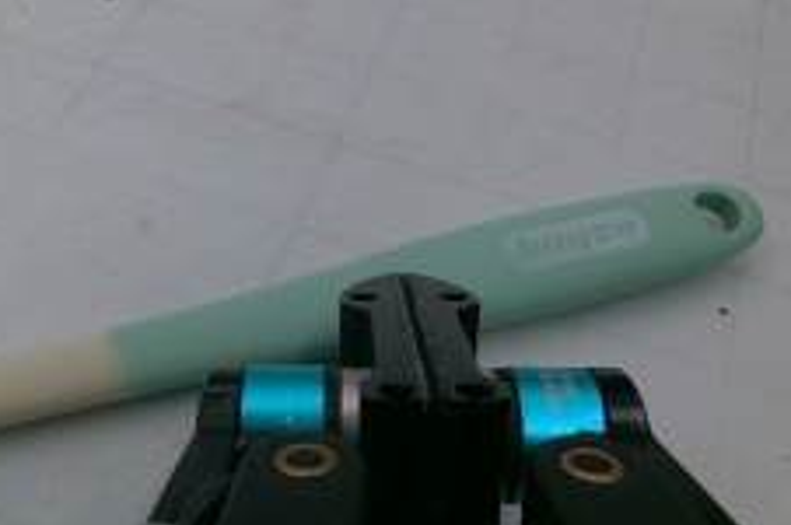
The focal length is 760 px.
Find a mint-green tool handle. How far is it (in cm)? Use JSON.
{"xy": [558, 260], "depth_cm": 11.8}
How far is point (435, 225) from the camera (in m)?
0.129
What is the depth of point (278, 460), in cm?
6.9
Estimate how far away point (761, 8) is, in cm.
16.3
